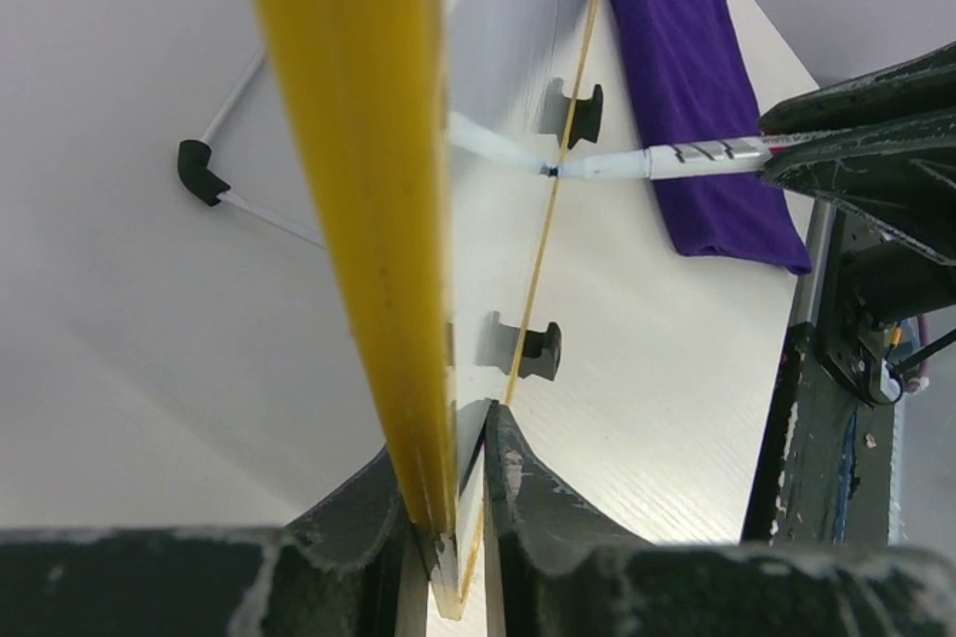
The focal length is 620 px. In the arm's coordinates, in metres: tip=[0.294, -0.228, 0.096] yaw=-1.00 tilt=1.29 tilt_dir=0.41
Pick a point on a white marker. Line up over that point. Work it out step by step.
White marker: at (719, 157)
Where the gripper would land: (328, 470)
Error right in the picture ≈ 0.076 m
Error up in the picture ≈ 0.083 m
Picture right, in the arm's axes = (cos(yaw), sin(yaw)) = (cos(-1.00), sin(-1.00)) = (0.540, -0.841)
Picture up, in the arm's axes = (-sin(yaw), cos(yaw)) = (0.841, 0.540)
Move = error right × picture right + error up × picture up = 0.076 × (0.540, -0.841) + 0.083 × (0.841, 0.540) = (0.111, -0.019) m
Target = tip + move = (0.294, -0.228) + (0.111, -0.019) = (0.405, -0.247) m
Length of the move = √(0.111² + (-0.019)²) = 0.113 m
Lined up already (within 0.02 m)? 0.113 ≥ 0.02, so no
